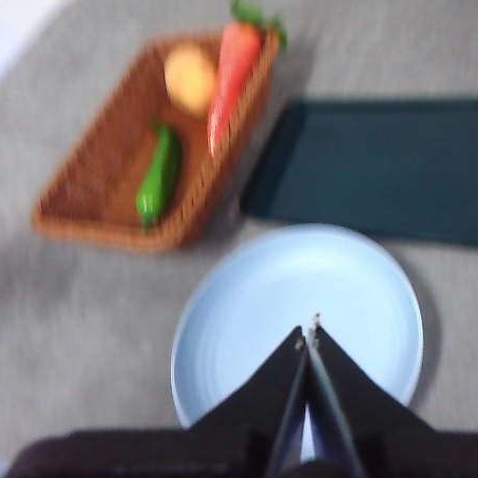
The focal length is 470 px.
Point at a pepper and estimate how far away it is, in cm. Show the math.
Pixel: (159, 174)
Endpoints: (145, 174), (175, 184)
Size in the image = √((175 − 145)² + (184 − 174)²) = 32 px
Real size ≈ 3.1 cm
Distance = focal length × real size / size in the image = 470 × 3.1 / 32 = 45.5 cm
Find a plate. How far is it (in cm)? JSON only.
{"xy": [298, 312], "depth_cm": 39.6}
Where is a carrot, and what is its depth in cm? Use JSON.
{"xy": [234, 69], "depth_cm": 48.7}
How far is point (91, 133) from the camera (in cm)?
52.1
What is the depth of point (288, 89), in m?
0.546
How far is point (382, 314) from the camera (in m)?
0.365
